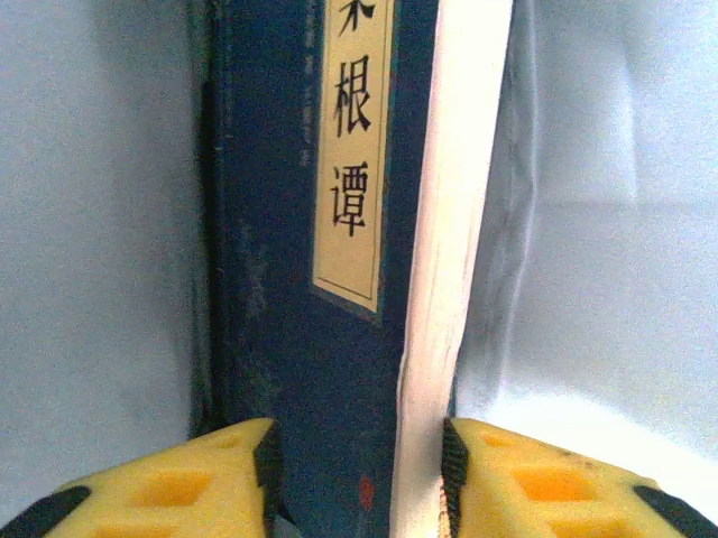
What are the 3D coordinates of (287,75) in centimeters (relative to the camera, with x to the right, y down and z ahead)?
(-2.0, -5.5, 12.2)

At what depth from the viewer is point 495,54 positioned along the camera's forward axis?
0.078 metres

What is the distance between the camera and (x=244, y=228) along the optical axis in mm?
153

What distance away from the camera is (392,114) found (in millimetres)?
87

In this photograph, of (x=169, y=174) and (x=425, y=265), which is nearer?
(x=425, y=265)

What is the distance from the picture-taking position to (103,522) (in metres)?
0.057

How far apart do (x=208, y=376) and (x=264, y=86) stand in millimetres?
127

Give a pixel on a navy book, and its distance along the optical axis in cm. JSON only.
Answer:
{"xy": [292, 336], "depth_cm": 13.2}

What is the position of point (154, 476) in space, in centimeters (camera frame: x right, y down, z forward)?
(-3.2, 3.2, 6.9)

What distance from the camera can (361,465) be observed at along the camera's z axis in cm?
10.8

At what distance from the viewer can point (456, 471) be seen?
81mm

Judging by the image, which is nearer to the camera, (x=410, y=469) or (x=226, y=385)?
(x=410, y=469)

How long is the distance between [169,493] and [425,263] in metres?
0.059

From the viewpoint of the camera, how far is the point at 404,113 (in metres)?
0.084

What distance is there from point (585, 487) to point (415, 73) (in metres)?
0.074

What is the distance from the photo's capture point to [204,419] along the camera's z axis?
0.199 meters

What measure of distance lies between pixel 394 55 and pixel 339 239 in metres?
0.042

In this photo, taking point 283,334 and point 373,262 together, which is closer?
point 373,262
